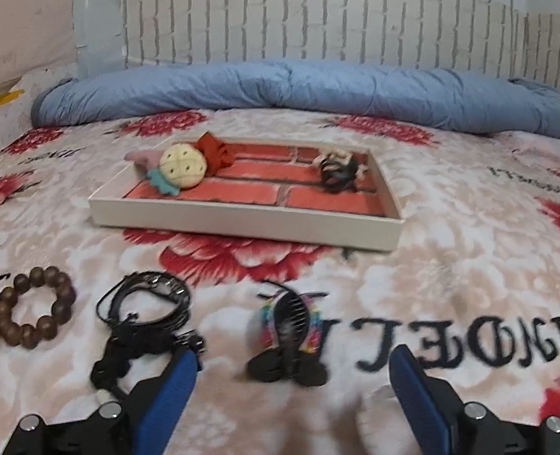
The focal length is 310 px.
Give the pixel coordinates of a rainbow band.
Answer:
(287, 331)

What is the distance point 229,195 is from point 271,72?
64.3 cm

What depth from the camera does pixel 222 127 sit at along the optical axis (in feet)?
2.210

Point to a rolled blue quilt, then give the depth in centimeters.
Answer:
[301,91], 83.0 centimeters

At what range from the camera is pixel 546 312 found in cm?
20.0

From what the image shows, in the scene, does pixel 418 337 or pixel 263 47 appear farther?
pixel 263 47

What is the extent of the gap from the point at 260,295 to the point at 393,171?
12.69 inches

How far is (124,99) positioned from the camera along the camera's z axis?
0.859 meters

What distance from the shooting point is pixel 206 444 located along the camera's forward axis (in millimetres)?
124

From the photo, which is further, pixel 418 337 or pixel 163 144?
pixel 163 144

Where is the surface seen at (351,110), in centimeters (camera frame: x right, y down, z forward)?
(20.1, -34.1, 83.1)

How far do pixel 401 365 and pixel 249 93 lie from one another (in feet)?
2.902

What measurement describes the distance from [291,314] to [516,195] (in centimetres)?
48.9

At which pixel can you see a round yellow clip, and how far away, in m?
[184,167], 0.366 m

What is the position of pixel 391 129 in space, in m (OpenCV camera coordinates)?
(0.277, -0.254, 0.719)

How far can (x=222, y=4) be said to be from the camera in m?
1.052

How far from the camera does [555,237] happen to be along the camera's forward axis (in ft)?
1.035

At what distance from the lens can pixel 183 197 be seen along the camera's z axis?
36.4cm

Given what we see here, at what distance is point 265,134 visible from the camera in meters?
0.605

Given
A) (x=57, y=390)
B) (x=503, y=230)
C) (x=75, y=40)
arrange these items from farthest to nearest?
(x=75, y=40) → (x=503, y=230) → (x=57, y=390)
